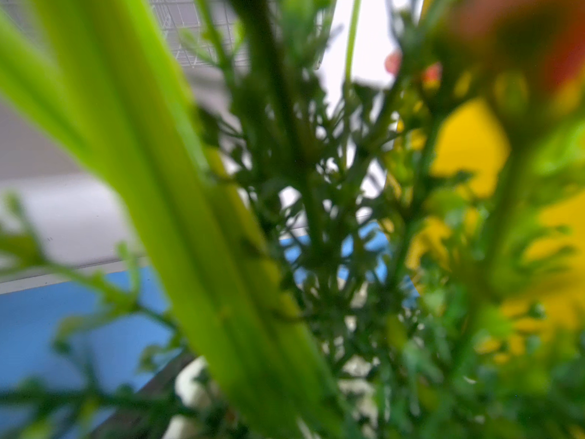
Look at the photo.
the point at (402, 403) depth value: 2.9 in
point-to-point distance the point at (402, 403)–the point at (174, 428): 2.5 in
measured depth of the point at (247, 376): 2.6 in
distance from camera to the point at (439, 378): 2.3 in
the point at (221, 390) depth value: 2.8 in
range to the point at (262, 367): 2.6 in
the point at (264, 407) z-depth: 2.5 in
distance camera to the point at (174, 428): 2.8 in
